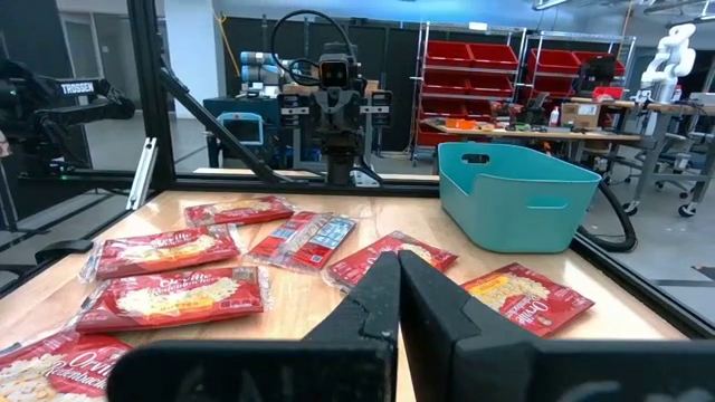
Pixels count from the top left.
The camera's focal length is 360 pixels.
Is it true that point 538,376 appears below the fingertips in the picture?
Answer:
Yes.
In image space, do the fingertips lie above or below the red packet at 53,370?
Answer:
Above.
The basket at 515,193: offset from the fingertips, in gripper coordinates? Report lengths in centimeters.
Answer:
Right by 19.9 cm, down by 10.4 cm, forward by 36.4 cm.
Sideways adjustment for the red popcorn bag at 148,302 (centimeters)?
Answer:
Left by 22.5 cm.
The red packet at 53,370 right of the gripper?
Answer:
No.
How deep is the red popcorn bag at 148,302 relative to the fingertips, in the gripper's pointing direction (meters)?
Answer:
About 0.207 m.
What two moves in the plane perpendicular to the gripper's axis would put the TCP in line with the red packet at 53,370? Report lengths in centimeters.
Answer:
Left by 24.8 cm, down by 16.3 cm.
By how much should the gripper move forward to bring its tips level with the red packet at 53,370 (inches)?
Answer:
About 4.6 in.
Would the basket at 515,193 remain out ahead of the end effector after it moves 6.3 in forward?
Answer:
Yes.
